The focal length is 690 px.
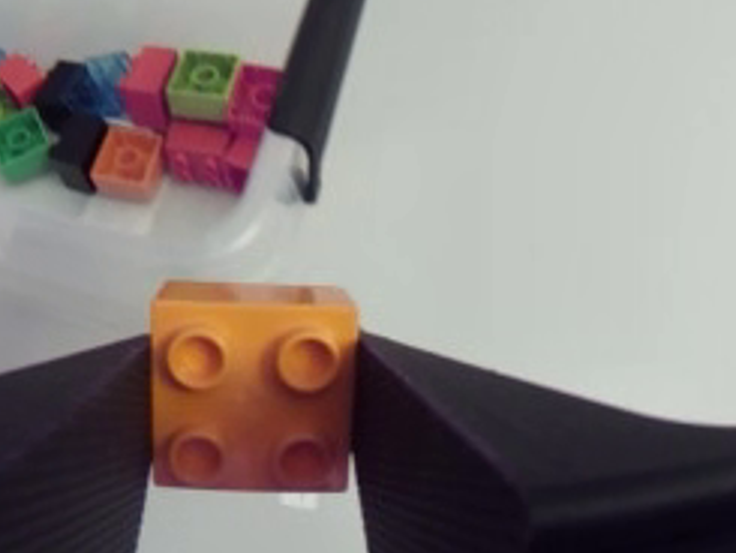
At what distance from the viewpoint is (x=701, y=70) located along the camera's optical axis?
1.362 ft

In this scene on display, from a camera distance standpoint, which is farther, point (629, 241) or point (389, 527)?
point (629, 241)

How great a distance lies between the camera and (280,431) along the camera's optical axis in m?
0.101

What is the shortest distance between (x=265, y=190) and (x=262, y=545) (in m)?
0.194

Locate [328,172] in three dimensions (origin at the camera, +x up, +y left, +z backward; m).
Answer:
(0.056, 0.021, -0.367)

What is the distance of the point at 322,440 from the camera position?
0.102 meters

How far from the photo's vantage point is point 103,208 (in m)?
0.345

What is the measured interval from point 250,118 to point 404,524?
27.5cm

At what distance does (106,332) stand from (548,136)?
0.873 ft

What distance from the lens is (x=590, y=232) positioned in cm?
36.2

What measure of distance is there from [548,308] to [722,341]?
106mm

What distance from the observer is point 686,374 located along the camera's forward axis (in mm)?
334

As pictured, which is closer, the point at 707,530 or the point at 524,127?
the point at 707,530

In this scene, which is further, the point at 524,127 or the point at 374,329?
the point at 524,127

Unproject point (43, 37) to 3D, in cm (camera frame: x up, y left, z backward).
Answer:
(13.2, 18.2, -33.7)

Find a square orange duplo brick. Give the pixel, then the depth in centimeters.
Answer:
(259, 365), 9.8 centimeters

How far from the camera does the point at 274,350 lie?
98 mm

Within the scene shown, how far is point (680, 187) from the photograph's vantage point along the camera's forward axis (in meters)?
0.377
